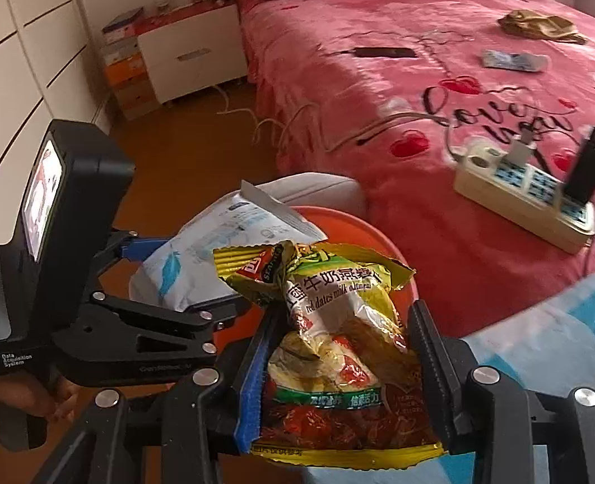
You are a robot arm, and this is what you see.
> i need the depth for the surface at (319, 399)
Looks like 86 mm.
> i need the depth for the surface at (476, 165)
Looks like 322 mm.
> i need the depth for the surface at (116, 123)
Looks like 1633 mm.
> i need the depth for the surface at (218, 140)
Looks like 1319 mm.
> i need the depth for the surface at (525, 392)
Looks like 60 mm.
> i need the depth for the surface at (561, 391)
Looks like 122 mm.
